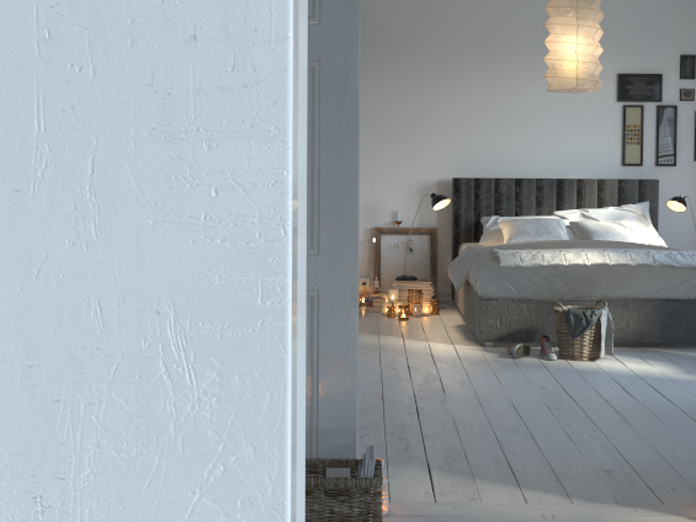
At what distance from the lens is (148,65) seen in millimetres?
385

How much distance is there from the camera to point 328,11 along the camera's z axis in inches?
132

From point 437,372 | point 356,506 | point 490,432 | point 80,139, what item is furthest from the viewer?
point 437,372

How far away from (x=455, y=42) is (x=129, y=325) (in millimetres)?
8794

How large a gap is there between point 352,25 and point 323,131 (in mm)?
340

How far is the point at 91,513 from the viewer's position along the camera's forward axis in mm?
400

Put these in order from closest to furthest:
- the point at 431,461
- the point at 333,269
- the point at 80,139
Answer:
1. the point at 80,139
2. the point at 333,269
3. the point at 431,461

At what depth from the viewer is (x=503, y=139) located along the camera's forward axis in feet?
29.5

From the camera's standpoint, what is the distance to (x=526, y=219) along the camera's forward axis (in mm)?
8351

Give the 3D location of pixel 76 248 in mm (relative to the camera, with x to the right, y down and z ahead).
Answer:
(-96, -5, 390)

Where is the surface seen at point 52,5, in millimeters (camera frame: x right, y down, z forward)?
(-104, -90, 383)

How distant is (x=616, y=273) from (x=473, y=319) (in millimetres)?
1029

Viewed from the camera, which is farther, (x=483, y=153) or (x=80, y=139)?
(x=483, y=153)

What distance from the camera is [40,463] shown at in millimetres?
398

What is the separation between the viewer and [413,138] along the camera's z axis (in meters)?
9.01

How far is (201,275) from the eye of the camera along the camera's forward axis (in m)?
0.39

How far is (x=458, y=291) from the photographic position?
8.50 meters

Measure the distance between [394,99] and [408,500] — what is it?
220 inches

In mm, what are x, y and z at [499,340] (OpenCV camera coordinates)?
(960, 501, 6939)

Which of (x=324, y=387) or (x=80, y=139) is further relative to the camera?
(x=324, y=387)

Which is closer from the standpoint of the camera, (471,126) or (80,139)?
(80,139)

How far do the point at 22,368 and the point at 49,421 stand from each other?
0.02 metres

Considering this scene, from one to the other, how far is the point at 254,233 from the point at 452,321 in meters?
7.75
